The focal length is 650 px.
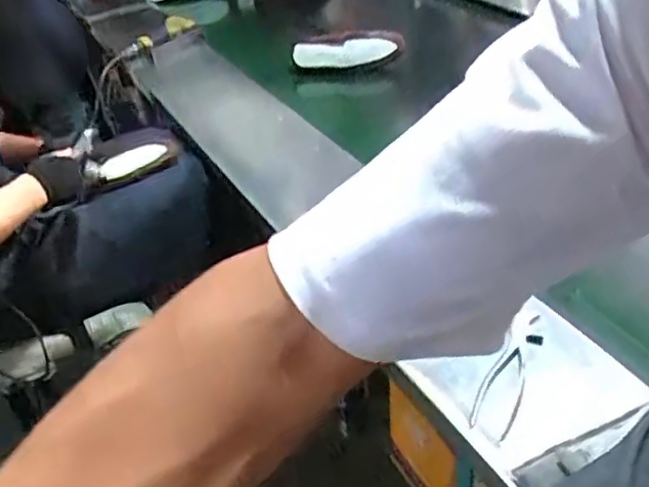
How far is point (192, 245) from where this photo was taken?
138.1cm

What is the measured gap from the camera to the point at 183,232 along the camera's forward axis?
1.351m

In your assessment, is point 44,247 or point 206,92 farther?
point 206,92

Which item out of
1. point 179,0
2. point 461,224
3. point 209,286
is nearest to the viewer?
point 461,224

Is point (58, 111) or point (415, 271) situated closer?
point (415, 271)

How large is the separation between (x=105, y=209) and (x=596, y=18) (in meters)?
1.130

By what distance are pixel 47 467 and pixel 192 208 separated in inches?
43.76

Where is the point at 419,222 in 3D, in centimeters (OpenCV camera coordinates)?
(3.7, -0.8, 25.3)

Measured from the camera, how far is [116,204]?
4.102 ft

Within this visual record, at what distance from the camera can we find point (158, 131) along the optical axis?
1416 mm

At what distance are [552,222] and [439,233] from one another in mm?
49

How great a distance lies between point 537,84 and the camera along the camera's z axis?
24.8 cm

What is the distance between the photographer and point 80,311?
4.316 feet

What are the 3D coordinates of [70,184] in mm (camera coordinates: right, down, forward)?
(-463, -107, 1174)

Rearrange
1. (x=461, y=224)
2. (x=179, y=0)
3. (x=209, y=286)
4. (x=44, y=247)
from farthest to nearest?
(x=179, y=0)
(x=44, y=247)
(x=209, y=286)
(x=461, y=224)

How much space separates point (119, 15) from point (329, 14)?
70.2cm

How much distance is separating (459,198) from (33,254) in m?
1.095

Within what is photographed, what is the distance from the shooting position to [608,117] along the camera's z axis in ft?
0.806

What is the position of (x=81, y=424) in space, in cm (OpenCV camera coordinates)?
(-9.6, 7.1, 25.4)

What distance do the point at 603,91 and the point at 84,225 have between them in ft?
3.713

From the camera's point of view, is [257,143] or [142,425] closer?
[142,425]

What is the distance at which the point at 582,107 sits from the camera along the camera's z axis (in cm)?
24.5

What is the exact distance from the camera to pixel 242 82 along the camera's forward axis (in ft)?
5.923
